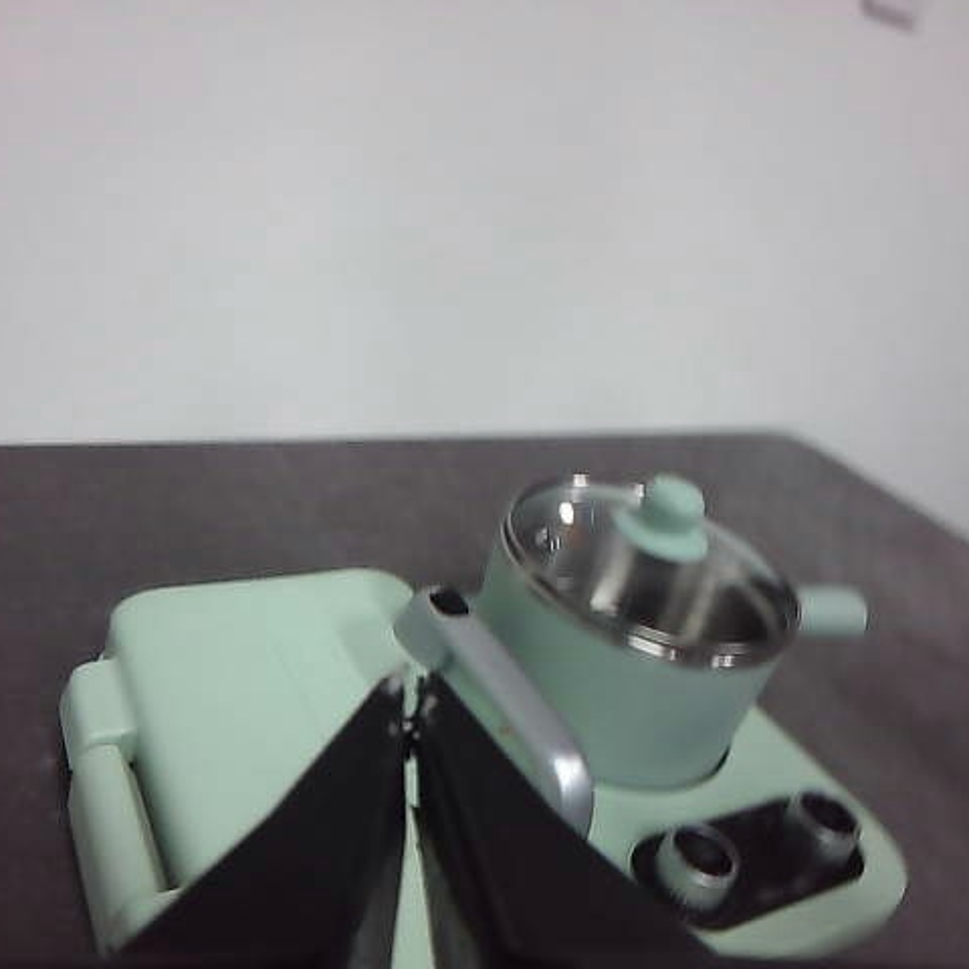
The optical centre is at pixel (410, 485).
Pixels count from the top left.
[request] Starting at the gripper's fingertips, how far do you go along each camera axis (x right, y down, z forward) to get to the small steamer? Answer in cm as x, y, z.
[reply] 10.4, 5.7, 28.8
